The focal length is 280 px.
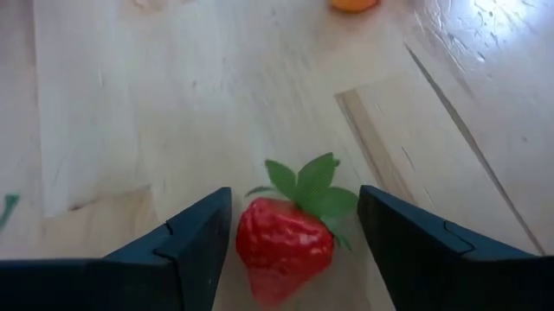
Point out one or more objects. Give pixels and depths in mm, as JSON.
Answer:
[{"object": "strawberry", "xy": [286, 242], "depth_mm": 85}]

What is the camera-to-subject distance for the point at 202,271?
0.246ft

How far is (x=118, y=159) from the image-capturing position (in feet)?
0.366

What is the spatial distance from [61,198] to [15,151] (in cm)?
3.1

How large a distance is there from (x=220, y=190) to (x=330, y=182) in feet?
0.132

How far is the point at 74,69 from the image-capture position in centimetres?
12.6

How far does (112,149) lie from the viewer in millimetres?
113

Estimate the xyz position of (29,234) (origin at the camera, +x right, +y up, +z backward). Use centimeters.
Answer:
(-9.0, -3.0, -10.3)

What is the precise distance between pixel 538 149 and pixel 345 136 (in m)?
0.073

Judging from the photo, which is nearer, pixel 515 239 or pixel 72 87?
pixel 515 239

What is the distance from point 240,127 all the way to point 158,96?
1.53 inches

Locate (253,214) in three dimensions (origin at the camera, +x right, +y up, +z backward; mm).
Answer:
(-7, -20, -91)

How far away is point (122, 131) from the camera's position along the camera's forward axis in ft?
0.378

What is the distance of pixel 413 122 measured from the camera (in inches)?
4.42

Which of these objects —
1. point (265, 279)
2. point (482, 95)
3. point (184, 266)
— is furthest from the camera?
point (482, 95)

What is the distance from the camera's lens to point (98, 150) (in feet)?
0.370

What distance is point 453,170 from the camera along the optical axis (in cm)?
10.5

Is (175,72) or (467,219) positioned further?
(175,72)
